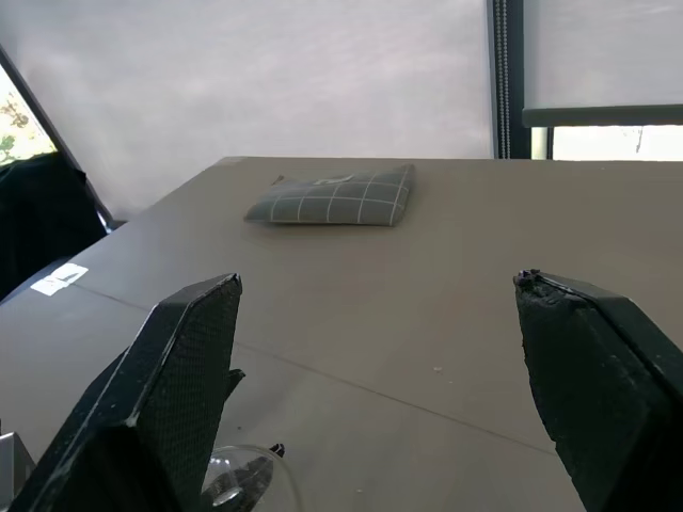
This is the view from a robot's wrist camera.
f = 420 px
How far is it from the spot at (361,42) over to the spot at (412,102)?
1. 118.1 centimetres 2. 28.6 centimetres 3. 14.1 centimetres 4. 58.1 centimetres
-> 3.
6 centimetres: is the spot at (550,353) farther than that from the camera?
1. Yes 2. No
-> 1.
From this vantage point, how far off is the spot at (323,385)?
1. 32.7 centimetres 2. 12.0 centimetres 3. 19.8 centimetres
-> 1.
